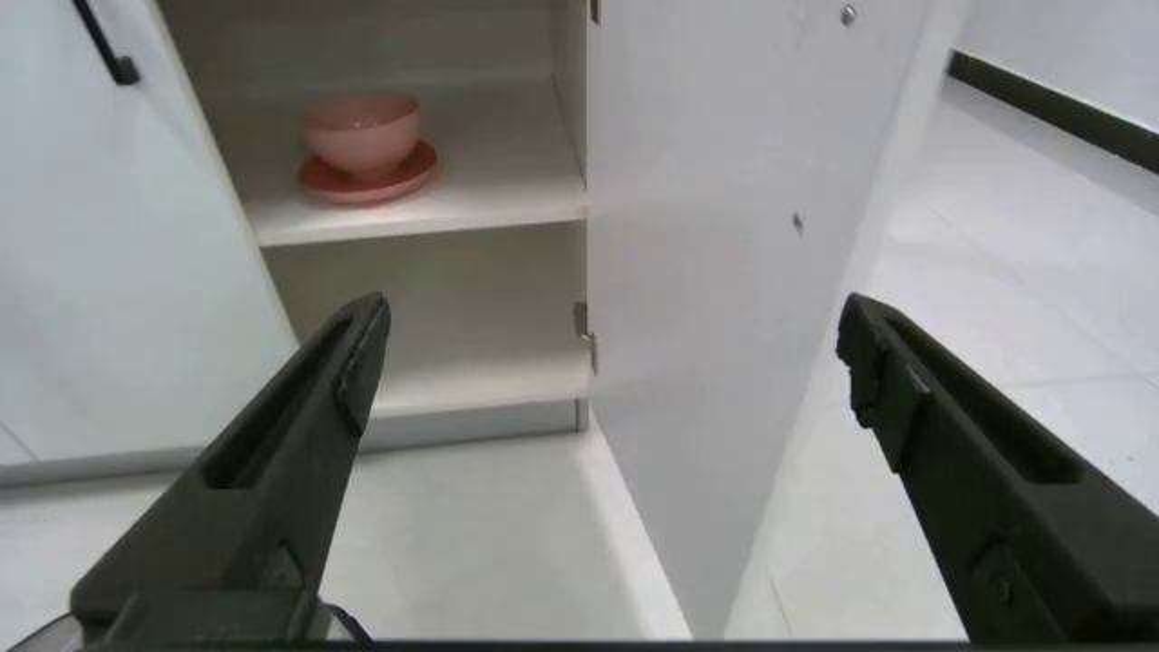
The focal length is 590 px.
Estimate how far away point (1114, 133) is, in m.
1.61
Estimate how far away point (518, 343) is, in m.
0.90
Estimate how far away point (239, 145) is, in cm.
80.9
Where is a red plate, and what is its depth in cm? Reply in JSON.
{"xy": [339, 189], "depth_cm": 67.9}
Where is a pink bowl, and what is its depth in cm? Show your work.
Position in the image: (359, 143)
Endpoints: (308, 142), (416, 132)
Apparent size = √((416 − 308)² + (142 − 132)²) = 108 px
True size ≈ 12.3 cm
Depth = focal length × true size ÷ apparent size = 590 × 12.3 ÷ 108 = 67.2 cm
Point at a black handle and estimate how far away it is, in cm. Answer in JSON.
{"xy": [122, 69], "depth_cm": 49.5}
